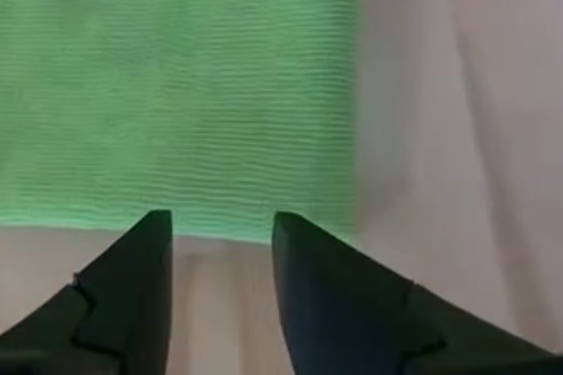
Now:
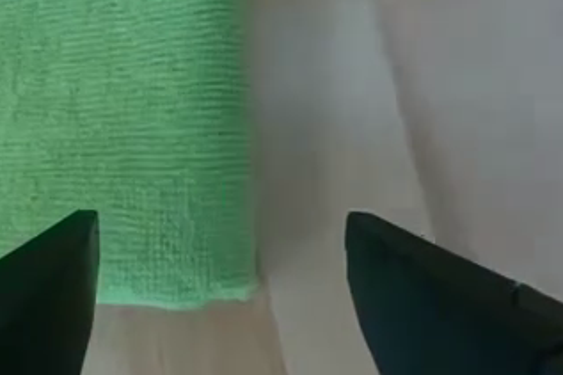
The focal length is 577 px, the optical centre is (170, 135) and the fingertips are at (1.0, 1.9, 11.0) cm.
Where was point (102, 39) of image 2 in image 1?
[241, 34]
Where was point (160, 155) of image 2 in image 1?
[289, 125]
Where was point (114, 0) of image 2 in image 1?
[253, 4]
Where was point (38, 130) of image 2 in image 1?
[183, 101]
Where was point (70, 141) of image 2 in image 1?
[211, 110]
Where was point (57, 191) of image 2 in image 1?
[201, 148]
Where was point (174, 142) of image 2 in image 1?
[301, 116]
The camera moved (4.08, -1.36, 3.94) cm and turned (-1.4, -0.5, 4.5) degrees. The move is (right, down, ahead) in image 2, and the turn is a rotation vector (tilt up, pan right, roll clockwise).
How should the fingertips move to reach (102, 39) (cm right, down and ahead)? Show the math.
Same point in image 1: (241, 34)
Lens distortion: small
Without the rotation = (241, 34) rotated by (1.4, 0.5, -4.5) degrees = (238, 14)
Disparity in x = 238 − 102 = 136 px
Pixels from centre = 238 − 170 = 68 px
Depth = (focal length × move right − pixels from centre × move ahead) / disparity = (577 × 4.08 − 68 × 3.94) / 136 = (2354.16 − 267.92) / 136 = 2086.24 / 136 = 15.3 cm
Right of the camera = (x − centre x) × depth / focal length = (102 − 170) × 15.3 / 577 = -1.8 cm
Down from the camera = (y − centre y) × depth / focal length = (39 − 135) × 15.3 / 577 = -2.5 cm
From the fingertips = (right, down, depth) − fingertips = (-1.8, -2.5, 15.3) − (1.0, 1.9, 11.0) = (-2.8, -4.4, 4.3) cm
Would the fingertips close on that exact spot? no
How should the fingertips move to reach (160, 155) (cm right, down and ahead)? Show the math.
Same point in image 1: (289, 125)
Lens distortion: small
Without the rotation = (289, 125) rotated by (1.4, 0.5, -4.5) degrees = (293, 101)
Disparity in x = 293 − 160 = 133 px
Pixels from centre = 293 − 170 = 123 px
Depth = (focal length × move right − pixels from centre × move ahead) / disparity = (577 × 4.08 − 123 × 3.94) / 133 = (2354.16 − 484.62) / 133 = 1869.54 / 133 = 14.1 cm
Right of the camera = (x − centre x) × depth / focal length = (160 − 170) × 14.1 / 577 = -0.2 cm
Down from the camera = (y − centre y) × depth / focal length = (155 − 135) × 14.1 / 577 = 0.5 cm
From the fingertips = (right, down, depth) − fingertips = (-0.2, 0.5, 14.1) − (1.0, 1.9, 11.0) = (-1.2, -1.4, 3.1) cm
Would the fingertips close on that exact spot? no
